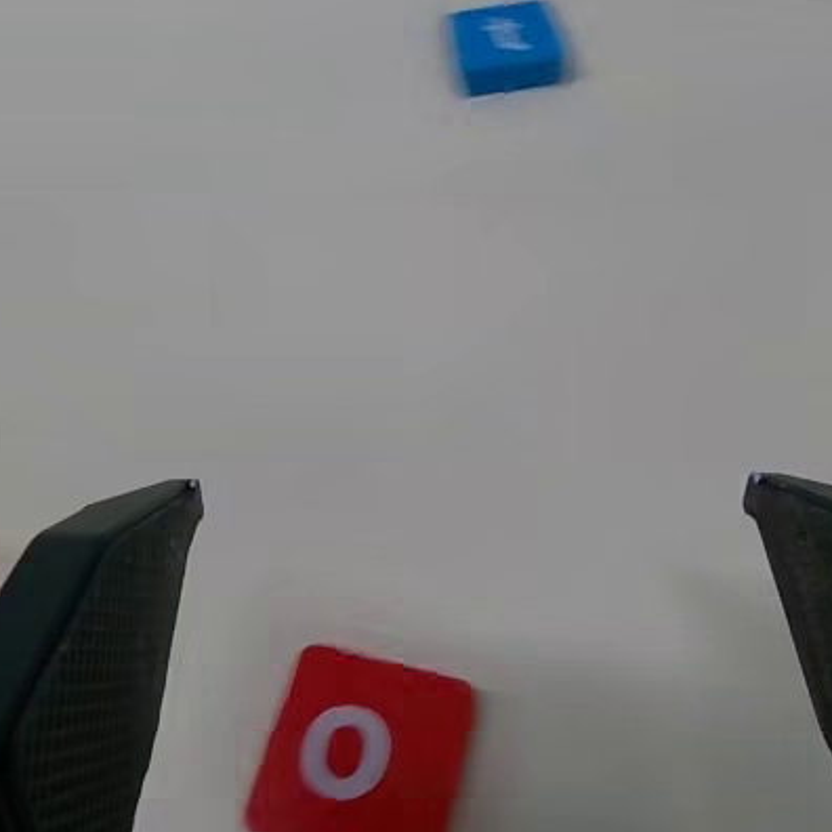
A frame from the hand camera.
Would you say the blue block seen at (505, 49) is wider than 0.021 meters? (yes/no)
yes
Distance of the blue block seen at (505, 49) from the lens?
approx. 23.0 centimeters
